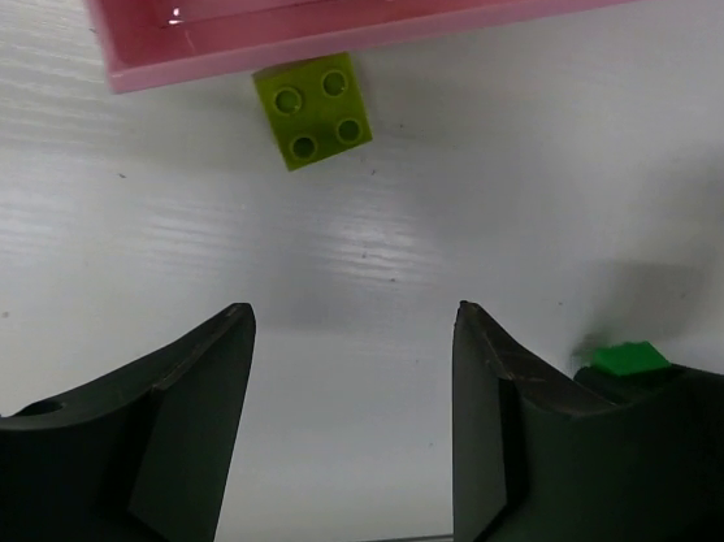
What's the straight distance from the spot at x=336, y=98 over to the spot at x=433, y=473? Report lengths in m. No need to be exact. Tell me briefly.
About 0.23 metres, straight-line.
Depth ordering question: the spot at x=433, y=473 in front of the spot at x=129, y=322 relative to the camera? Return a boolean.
false
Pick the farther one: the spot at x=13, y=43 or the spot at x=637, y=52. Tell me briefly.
The spot at x=637, y=52, by depth.
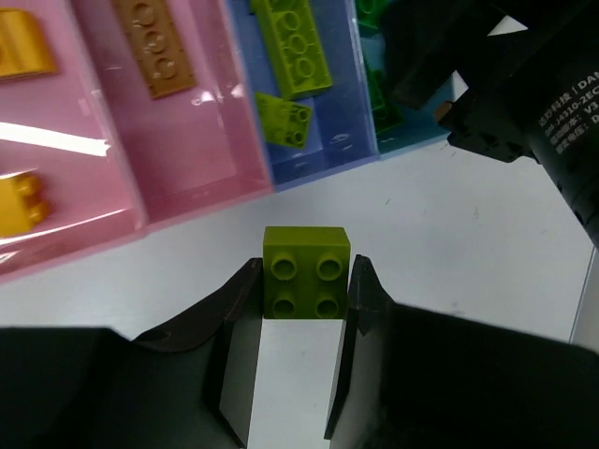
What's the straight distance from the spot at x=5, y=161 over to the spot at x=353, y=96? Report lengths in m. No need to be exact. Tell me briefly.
About 0.22 metres, straight-line.
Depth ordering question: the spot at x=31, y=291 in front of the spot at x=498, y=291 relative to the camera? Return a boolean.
true
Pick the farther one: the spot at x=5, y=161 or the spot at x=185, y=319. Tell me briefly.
The spot at x=5, y=161, by depth.
